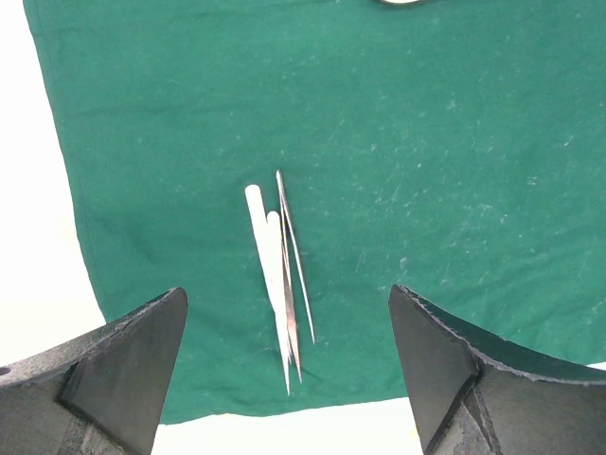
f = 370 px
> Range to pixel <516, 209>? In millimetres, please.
271 mm
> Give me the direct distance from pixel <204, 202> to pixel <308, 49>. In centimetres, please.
12.6 cm
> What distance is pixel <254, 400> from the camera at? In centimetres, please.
29.0 cm
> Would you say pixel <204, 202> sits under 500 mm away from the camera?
yes
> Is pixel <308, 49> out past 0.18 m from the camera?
yes
